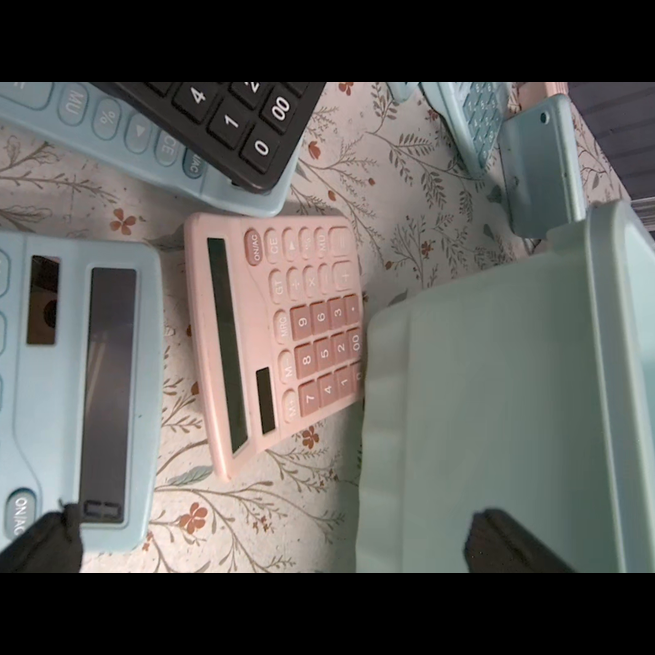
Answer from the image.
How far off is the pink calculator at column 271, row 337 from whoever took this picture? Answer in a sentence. The pink calculator at column 271, row 337 sits about 23.0 cm away.
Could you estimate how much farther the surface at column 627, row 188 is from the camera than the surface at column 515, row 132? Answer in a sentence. The surface at column 627, row 188 is farther by 35.6 cm.
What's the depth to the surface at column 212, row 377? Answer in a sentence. Its depth is about 19.6 cm.
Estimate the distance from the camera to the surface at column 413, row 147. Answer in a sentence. I'd say 34.7 cm.
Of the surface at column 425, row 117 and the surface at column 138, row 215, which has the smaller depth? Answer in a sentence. The surface at column 138, row 215 is closer.
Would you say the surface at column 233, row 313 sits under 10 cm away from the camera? no
